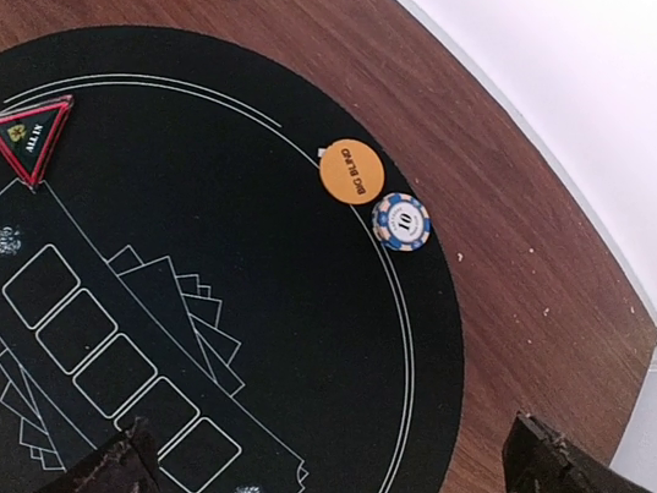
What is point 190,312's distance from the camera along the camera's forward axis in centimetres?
24.1

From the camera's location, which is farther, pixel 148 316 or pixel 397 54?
pixel 397 54

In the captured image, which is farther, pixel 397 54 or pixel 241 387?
pixel 397 54

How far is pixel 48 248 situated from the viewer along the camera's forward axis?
0.704 feet

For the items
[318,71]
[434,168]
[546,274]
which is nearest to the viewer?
[318,71]

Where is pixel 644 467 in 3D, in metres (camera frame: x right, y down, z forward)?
(0.378, 0.272, 0.350)

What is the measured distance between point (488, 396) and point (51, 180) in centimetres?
35.8

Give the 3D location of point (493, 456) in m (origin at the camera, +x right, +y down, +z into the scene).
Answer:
(0.138, 0.178, 0.300)

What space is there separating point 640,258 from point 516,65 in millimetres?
287

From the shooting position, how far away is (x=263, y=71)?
28.5 cm

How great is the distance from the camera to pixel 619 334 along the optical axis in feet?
1.262

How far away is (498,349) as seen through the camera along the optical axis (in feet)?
1.042

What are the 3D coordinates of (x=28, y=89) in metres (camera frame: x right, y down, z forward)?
(-0.208, -0.106, 0.221)

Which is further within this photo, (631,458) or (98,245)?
(631,458)

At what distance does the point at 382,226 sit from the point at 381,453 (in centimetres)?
15.9

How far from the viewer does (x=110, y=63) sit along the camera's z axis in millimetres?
245

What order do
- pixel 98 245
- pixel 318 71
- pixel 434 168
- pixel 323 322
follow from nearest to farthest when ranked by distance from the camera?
pixel 98 245, pixel 323 322, pixel 318 71, pixel 434 168

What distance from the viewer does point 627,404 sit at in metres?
0.377

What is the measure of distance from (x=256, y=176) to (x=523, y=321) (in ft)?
0.828

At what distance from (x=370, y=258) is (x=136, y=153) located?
17.3 centimetres

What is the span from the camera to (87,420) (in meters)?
0.206

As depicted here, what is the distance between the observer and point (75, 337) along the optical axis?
0.213 metres

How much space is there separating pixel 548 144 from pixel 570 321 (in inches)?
7.40
